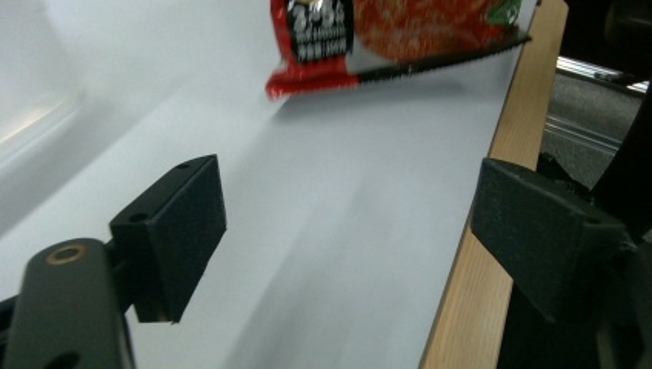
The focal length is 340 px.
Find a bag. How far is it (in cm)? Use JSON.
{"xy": [385, 39], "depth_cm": 18.9}
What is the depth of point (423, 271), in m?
0.151
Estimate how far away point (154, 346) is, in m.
0.126
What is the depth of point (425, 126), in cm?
20.6
